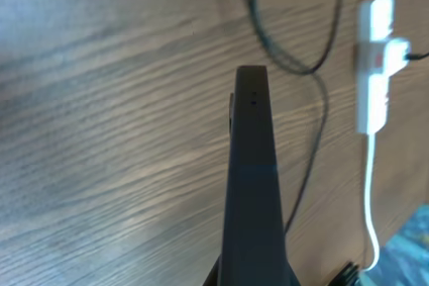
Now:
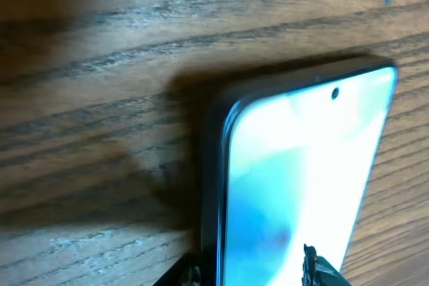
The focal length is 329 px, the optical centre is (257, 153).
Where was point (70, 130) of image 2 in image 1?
out of view
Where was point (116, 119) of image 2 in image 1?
out of view
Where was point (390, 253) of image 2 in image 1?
[172, 188]
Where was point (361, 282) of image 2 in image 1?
[159, 211]
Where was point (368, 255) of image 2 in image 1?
[152, 191]
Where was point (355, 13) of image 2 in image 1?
[48, 68]
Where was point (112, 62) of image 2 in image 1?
out of view
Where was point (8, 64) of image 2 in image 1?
out of view
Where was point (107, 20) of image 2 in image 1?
out of view
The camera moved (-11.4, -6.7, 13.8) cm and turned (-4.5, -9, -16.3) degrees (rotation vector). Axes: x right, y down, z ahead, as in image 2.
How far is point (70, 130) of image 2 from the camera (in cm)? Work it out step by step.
Same point in image 1: out of view, so can't triangulate
Depth: about 7.5 cm
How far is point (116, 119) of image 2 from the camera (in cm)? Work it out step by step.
Same point in image 1: out of view, so can't triangulate
Depth: about 7.9 cm
